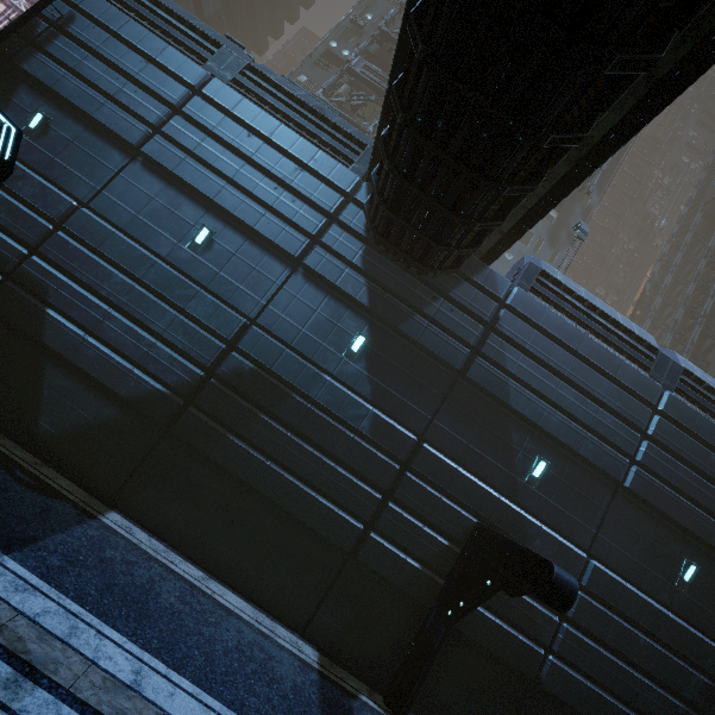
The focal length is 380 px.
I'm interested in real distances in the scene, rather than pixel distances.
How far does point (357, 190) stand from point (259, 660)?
12927mm

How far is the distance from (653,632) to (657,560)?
1.90 m

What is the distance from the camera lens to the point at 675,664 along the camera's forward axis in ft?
35.3

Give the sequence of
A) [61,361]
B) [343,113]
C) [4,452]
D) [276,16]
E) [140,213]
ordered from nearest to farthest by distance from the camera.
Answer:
[4,452] < [61,361] < [140,213] < [343,113] < [276,16]

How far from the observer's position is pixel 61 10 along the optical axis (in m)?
12.1

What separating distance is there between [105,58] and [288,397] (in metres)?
12.2

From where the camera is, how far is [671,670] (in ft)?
35.1

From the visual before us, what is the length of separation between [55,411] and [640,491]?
16885 mm

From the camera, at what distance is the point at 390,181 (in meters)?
9.15

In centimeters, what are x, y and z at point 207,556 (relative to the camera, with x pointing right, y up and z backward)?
(-388, -515, -998)

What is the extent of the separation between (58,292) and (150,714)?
1000 cm

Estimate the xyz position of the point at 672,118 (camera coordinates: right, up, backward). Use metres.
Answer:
(54.34, 41.19, -64.48)

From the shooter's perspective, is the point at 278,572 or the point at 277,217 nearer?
the point at 278,572

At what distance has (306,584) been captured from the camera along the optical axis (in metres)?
10.1

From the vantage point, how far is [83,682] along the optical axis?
519 centimetres

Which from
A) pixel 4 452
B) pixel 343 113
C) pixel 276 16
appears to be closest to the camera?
pixel 4 452

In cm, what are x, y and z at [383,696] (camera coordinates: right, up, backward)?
(67, -864, -979)

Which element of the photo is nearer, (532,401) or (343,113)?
(532,401)

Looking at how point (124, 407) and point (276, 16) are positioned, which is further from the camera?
point (276, 16)

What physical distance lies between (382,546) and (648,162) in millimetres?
79966

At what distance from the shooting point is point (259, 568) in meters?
10.1

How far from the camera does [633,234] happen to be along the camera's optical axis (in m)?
60.7

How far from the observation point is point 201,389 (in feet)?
34.6
